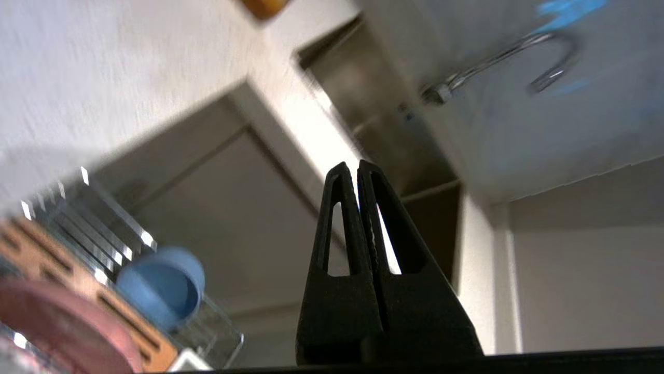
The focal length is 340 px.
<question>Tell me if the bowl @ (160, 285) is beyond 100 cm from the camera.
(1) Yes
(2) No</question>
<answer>2</answer>
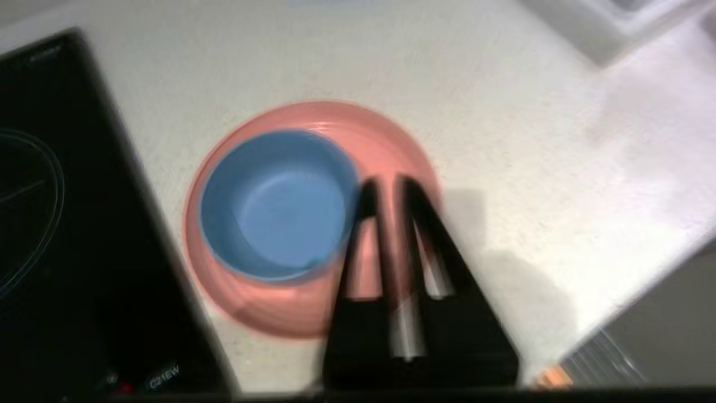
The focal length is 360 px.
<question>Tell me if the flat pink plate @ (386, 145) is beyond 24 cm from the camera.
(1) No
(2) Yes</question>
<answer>2</answer>
